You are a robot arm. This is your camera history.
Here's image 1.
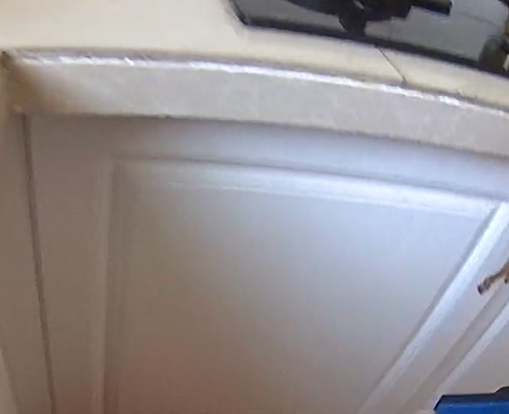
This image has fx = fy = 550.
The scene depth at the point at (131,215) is 53.2 cm.
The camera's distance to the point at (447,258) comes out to 64.5 cm.
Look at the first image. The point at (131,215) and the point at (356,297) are 29.9 cm apart.
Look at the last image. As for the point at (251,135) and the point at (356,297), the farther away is the point at (356,297).
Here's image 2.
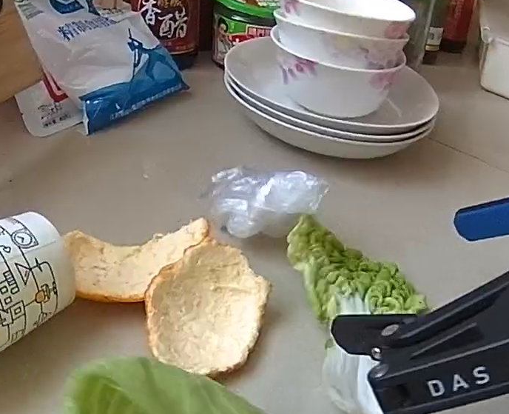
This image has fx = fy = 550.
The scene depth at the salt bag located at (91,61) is 42.2 cm.
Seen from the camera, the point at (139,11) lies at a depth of 50.8 cm.
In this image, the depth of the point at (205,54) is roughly 58.5 cm.
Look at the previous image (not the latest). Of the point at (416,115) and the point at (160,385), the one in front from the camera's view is the point at (416,115).
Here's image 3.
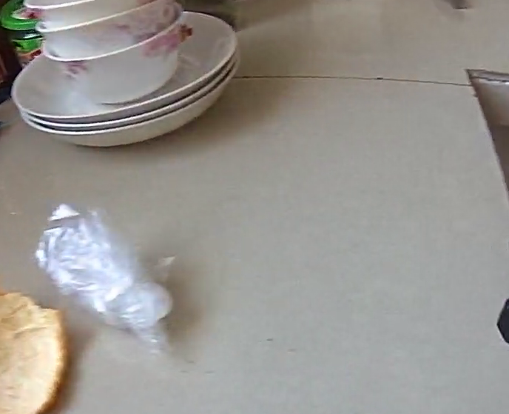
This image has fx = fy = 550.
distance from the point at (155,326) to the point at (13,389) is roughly 7.8 cm
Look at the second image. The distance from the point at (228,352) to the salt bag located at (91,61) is 27.5 cm.
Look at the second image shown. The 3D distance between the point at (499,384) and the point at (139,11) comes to 46.8 cm.
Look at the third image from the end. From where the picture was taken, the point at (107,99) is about 38.5 cm away.
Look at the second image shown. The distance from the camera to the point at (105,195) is 36.2 cm.
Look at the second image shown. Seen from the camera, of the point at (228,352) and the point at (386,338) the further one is the point at (228,352).
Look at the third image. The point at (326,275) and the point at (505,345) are 10.2 cm apart.
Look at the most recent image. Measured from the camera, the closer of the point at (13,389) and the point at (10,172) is the point at (13,389).
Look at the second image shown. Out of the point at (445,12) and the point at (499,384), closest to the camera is the point at (499,384).
